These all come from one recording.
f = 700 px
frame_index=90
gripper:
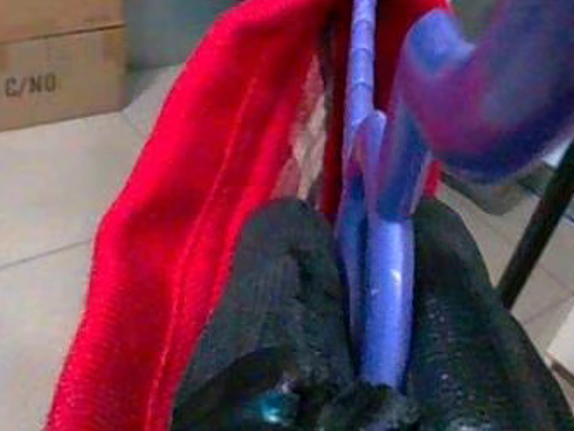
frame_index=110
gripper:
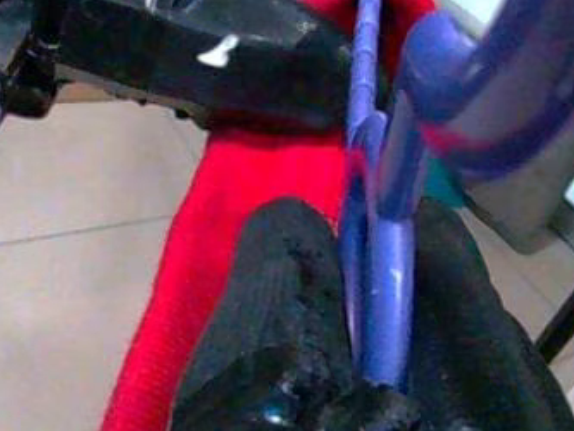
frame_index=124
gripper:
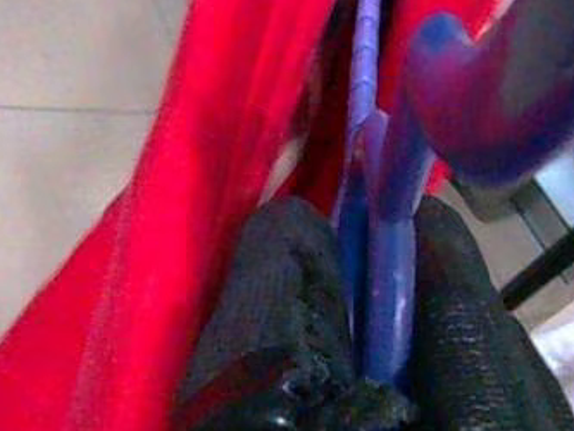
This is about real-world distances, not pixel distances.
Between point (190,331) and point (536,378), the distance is 3.7 cm.
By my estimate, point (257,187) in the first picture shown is 12.5 cm from the camera.
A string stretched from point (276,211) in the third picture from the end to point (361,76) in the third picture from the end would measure 5.3 cm.
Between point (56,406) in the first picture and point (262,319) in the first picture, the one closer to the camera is point (262,319) in the first picture.
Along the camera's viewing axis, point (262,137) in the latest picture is 9.9 cm out.
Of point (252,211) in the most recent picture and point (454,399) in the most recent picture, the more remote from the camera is point (252,211) in the most recent picture.
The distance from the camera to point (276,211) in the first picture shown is 7.7 cm.
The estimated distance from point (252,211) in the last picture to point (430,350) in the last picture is 3.3 cm.
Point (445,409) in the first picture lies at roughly 6.2 cm from the camera.
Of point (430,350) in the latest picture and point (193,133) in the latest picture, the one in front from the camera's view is point (430,350) in the latest picture.
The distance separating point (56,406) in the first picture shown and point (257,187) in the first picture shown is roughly 5.1 cm.
